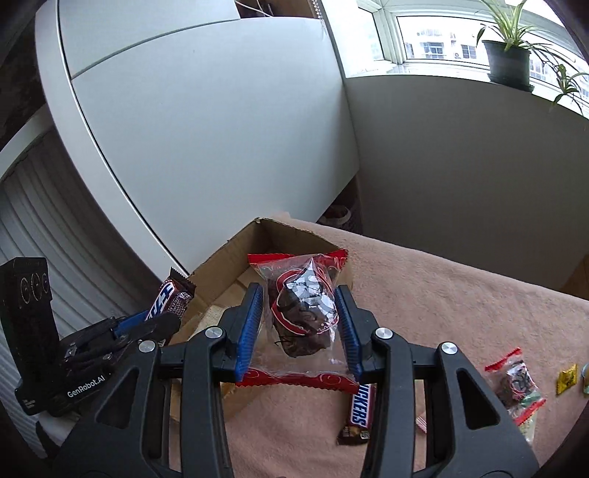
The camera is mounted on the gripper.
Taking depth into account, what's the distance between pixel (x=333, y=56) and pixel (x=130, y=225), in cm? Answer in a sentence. Pixel (x=130, y=225) lies at a distance from pixel (x=333, y=56) of about 64.0 cm.
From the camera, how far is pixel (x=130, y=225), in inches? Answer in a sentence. In this image, the depth of pixel (x=130, y=225) is roughly 9.6 in.
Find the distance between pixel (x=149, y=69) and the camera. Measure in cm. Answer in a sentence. Seen from the camera, pixel (x=149, y=69) lies at a depth of 19.9 cm.
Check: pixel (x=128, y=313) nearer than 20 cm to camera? no
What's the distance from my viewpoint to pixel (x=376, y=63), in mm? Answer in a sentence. The distance from the camera to pixel (x=376, y=63) is 817 mm.
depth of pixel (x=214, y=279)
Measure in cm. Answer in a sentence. From the viewpoint of this photo, pixel (x=214, y=279) is 30.8 cm away.
